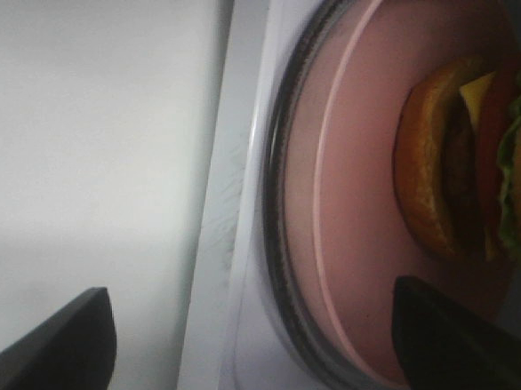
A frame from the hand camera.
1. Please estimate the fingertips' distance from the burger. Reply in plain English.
The distance from the fingertips to the burger is 142 mm.
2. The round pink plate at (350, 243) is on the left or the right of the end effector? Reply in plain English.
For alignment with the round pink plate, the direction of travel is right.
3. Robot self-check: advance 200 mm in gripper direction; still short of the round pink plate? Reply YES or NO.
NO.
